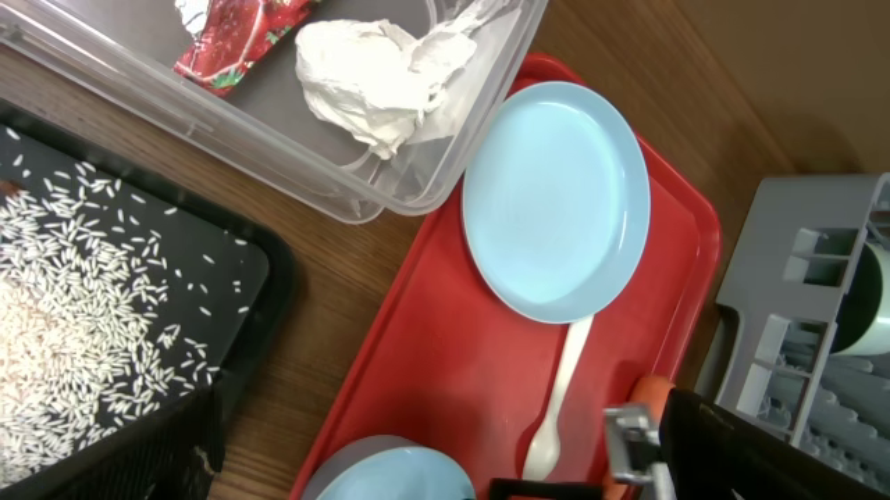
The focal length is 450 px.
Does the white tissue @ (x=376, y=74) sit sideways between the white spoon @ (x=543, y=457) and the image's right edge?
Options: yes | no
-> no
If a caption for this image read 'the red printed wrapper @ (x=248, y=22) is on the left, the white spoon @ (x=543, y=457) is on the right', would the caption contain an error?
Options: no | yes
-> no
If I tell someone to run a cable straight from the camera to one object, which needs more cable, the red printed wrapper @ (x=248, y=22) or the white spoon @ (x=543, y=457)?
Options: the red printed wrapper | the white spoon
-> the white spoon
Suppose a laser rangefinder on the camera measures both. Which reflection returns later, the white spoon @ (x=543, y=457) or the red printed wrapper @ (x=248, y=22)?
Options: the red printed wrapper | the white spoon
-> the white spoon
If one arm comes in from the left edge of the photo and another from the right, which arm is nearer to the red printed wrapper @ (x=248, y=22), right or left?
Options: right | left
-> left
